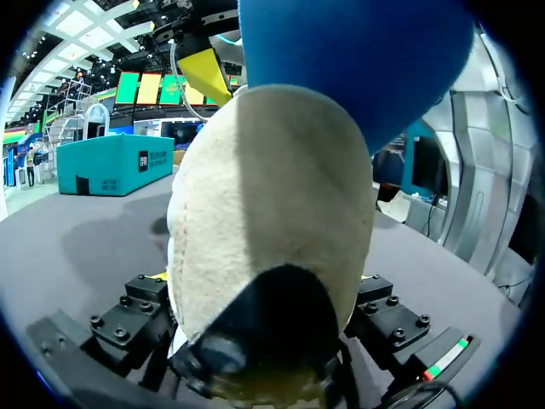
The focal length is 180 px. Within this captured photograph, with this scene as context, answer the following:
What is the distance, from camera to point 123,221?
0.209m

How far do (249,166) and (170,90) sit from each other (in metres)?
5.388

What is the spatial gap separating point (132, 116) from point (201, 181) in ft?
18.352

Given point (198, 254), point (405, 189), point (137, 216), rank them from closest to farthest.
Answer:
point (198, 254) → point (137, 216) → point (405, 189)

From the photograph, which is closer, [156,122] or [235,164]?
[235,164]

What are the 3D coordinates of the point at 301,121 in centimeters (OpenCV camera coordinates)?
(1.3, -3.1, 6.2)

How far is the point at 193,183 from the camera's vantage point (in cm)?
6.5

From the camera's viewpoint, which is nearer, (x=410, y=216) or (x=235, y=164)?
(x=235, y=164)

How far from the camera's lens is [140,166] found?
14.75 inches

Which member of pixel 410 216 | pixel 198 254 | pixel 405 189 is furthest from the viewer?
pixel 405 189

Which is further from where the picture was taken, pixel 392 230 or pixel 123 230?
pixel 392 230

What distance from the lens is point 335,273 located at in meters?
0.061

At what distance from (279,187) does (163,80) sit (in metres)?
5.608

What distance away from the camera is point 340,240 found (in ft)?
0.204

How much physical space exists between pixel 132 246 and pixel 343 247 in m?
0.206

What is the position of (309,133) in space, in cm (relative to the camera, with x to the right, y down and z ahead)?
(1.6, -2.6, 6.2)

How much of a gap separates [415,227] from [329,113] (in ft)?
3.787

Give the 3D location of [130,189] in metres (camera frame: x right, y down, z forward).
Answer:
(-0.323, -0.034, 0.339)

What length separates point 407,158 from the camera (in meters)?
1.847

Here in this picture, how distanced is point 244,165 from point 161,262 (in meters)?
0.144

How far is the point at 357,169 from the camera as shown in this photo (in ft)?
0.216

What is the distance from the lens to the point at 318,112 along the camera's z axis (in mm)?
62

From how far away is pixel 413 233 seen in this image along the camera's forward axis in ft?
0.864
